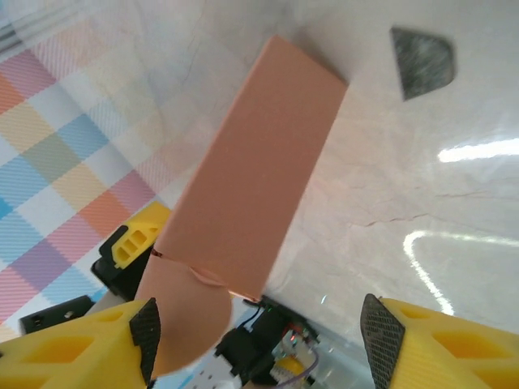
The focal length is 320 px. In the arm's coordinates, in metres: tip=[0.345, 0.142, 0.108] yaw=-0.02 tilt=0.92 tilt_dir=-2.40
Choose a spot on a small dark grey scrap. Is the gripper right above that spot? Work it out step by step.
Small dark grey scrap: pixel (424, 54)
Where the gripper would land: (427, 127)
Gap right in the image ≈ -0.014 m
Gap up in the image ≈ 0.027 m
Image right, in the arm's axes = (cos(yaw), sin(yaw)) = (cos(-0.02), sin(-0.02)) = (1.000, -0.020)
Image up, in the arm's axes = (-sin(yaw), cos(yaw)) = (0.020, 1.000)
Move = gap right · image right + gap up · image up = -0.014 · (1.000, -0.020) + 0.027 · (0.020, 1.000) = (-0.013, 0.027) m
Goal = tip + move = (0.345, 0.142) + (-0.013, 0.027) = (0.332, 0.169) m
Distance to move = √((-0.013)² + 0.027²) = 0.030 m
Lined up (within 0.02 m)? 0.030 ≥ 0.02, so no
